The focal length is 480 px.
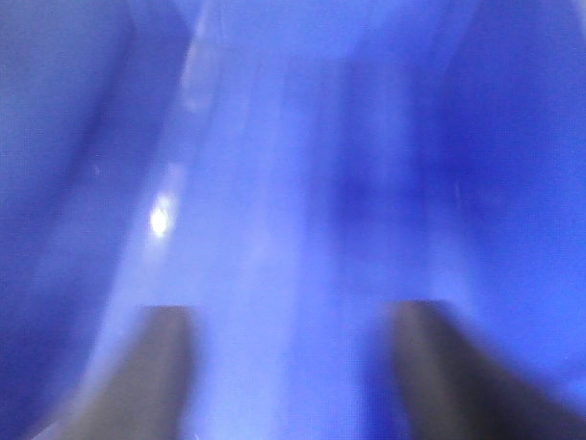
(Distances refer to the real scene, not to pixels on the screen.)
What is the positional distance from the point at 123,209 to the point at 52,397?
13.9 cm

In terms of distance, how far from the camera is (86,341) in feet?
1.04

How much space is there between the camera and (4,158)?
289 mm

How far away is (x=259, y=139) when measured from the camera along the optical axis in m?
0.42

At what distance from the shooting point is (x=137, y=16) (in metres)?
0.45

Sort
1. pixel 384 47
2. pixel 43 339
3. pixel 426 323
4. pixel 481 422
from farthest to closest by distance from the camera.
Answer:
pixel 384 47 → pixel 43 339 → pixel 426 323 → pixel 481 422

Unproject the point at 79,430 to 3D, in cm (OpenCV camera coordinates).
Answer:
(-3.2, 3.1, 7.2)

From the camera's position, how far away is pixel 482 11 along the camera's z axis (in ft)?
1.35

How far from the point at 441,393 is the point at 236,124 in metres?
0.37

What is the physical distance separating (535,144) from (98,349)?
1.008 ft

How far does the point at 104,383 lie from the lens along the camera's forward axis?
8.4 cm

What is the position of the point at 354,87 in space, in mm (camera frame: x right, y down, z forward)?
(61, -132, 471)

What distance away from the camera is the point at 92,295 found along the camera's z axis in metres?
0.33

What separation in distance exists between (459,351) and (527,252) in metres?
0.23

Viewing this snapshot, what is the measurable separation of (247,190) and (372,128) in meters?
0.14

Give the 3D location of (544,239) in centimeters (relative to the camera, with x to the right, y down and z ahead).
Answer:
(14.3, 1.1, 27.4)

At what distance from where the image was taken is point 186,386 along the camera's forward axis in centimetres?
10.0

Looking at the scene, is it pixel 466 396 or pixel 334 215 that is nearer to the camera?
pixel 466 396

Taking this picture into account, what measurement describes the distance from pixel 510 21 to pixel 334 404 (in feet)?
0.99

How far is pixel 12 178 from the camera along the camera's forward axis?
30.1 centimetres

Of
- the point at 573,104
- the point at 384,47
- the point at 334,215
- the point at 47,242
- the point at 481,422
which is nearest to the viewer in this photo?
the point at 481,422

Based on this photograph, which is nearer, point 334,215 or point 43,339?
point 43,339

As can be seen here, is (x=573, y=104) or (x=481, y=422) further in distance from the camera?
(x=573, y=104)
